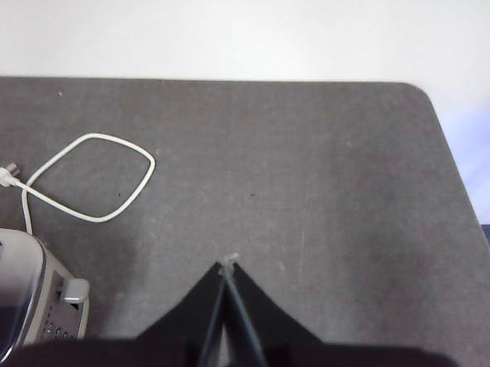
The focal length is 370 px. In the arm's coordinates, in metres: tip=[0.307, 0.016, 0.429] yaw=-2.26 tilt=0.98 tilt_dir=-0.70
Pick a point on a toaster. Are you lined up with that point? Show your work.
Toaster: at (11, 297)
Where the gripper would land, going straight down: below the picture
Offset right in the picture: about -0.204 m
Offset up in the picture: about 0.068 m
Picture right, in the arm's axes = (cos(yaw), sin(yaw)) = (cos(-2.26), sin(-2.26)) = (-0.636, -0.772)
Picture up, in the arm's axes = (-sin(yaw), cos(yaw)) = (0.772, -0.636)
Move = offset right * picture right + offset up * picture up = -0.204 * (-0.636, -0.772) + 0.068 * (0.772, -0.636) = (0.182, 0.114) m
New position = tip + move = (0.307, 0.016) + (0.182, 0.114) = (0.489, 0.130) m
Distance to move = sqrt(0.182^2 + 0.114^2) = 0.215 m
Lined up (within 0.02 m)? 0.215 >= 0.02, so no
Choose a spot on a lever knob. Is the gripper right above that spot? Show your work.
Lever knob: at (73, 290)
Where the gripper would land, going straight down: below the picture
Offset right in the picture: about -0.164 m
Offset up in the picture: about 0.093 m
Picture right, in the arm's axes = (cos(yaw), sin(yaw)) = (cos(-2.26), sin(-2.26)) = (-0.636, -0.772)
Picture up, in the arm's axes = (-sin(yaw), cos(yaw)) = (0.772, -0.636)
Move = offset right * picture right + offset up * picture up = -0.164 * (-0.636, -0.772) + 0.093 * (0.772, -0.636) = (0.176, 0.067) m
New position = tip + move = (0.307, 0.016) + (0.176, 0.067) = (0.483, 0.083) m
Distance to move = sqrt(0.176^2 + 0.067^2) = 0.188 m
Lined up (within 0.02 m)? 0.188 >= 0.02, so no
